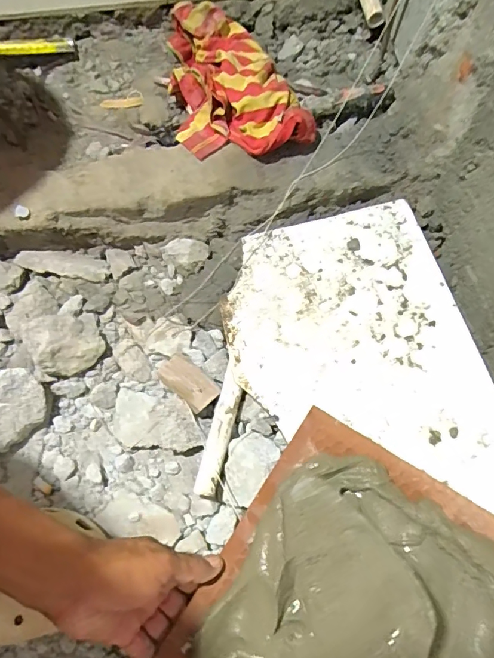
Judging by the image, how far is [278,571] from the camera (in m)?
0.380

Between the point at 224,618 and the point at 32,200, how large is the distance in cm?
47.0

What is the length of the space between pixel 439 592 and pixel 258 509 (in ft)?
0.526

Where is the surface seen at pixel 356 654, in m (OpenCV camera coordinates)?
(0.079, 0.235, 0.334)

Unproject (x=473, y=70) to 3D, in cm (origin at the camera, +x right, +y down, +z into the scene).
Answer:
(22.2, -25.5, 44.8)

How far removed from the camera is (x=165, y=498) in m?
0.479

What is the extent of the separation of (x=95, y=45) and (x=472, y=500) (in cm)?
71.8

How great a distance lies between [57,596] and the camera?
1.066 feet

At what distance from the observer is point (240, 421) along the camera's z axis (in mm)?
494

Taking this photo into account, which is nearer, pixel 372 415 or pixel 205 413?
pixel 372 415

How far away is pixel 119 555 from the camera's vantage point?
0.343 metres

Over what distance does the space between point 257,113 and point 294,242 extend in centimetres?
15.7

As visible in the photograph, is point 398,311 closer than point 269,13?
Yes

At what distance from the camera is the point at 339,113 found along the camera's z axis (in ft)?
1.858

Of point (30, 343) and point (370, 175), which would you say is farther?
point (370, 175)

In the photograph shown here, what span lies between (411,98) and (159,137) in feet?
1.045

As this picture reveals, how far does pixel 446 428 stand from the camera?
0.443 meters

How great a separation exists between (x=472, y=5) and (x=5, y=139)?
1.811 feet

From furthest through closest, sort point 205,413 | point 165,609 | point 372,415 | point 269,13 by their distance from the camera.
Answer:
point 269,13 → point 205,413 → point 372,415 → point 165,609

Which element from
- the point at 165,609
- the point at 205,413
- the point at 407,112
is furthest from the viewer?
the point at 407,112

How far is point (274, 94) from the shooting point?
0.526 meters

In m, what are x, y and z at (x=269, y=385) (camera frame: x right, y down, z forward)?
(0.023, 0.059, 0.474)

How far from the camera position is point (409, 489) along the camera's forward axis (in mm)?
416
